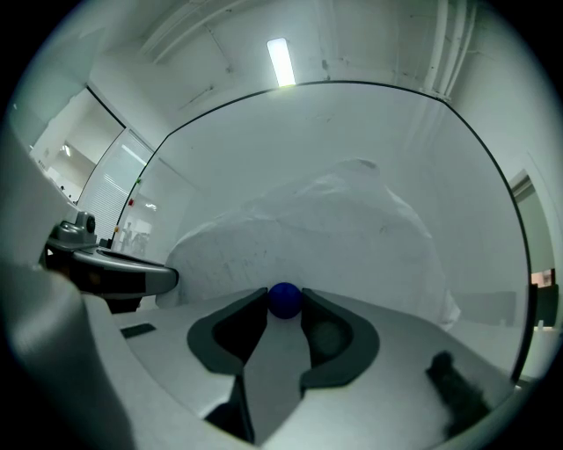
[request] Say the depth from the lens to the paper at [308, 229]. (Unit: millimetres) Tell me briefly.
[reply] 124 millimeters.
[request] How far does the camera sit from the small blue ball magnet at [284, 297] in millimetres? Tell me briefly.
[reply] 99 millimeters from the camera.
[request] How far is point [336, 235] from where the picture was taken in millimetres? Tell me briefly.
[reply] Estimated at 119 millimeters.
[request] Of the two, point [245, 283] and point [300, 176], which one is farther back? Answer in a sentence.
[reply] I think point [300, 176].
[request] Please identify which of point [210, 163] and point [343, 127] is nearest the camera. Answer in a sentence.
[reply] It's point [343, 127].
